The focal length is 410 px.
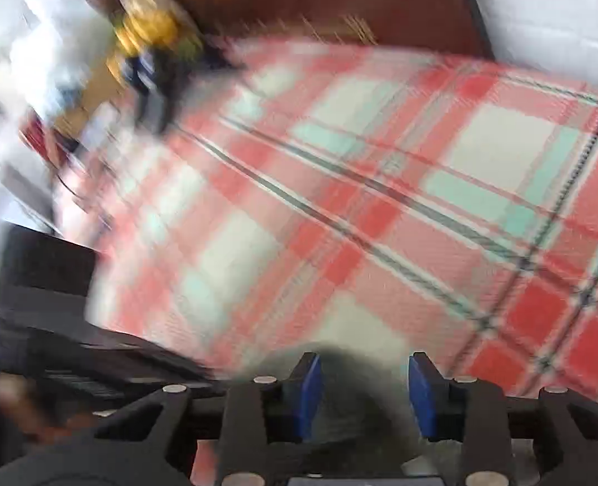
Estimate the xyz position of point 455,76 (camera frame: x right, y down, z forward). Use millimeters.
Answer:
(148, -168, 372)

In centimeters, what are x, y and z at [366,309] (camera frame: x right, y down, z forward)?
(5.0, 5.0, 31.2)

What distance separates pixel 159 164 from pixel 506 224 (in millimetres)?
592

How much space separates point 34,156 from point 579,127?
2.558 m

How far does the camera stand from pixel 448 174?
1.059ft

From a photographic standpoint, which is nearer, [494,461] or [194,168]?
[494,461]

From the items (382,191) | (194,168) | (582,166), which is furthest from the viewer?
(194,168)

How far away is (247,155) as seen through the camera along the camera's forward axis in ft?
1.723

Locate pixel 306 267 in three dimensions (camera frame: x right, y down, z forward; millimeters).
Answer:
(6, 22, 368)

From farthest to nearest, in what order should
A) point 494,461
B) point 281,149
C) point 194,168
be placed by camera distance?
1. point 194,168
2. point 281,149
3. point 494,461

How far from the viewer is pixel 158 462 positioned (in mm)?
61

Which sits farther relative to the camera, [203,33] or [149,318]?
[203,33]

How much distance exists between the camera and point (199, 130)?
2.173 feet

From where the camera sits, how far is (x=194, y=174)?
59.2 centimetres

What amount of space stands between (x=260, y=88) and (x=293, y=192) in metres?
0.262

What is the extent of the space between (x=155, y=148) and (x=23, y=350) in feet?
2.054

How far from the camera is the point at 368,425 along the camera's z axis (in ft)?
0.857

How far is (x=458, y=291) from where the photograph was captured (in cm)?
27.2

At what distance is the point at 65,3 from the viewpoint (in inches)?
44.31

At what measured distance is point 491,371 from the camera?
0.230 m

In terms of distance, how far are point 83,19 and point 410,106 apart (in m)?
1.320

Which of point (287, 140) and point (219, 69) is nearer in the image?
point (287, 140)

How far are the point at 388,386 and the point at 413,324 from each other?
1.86 inches
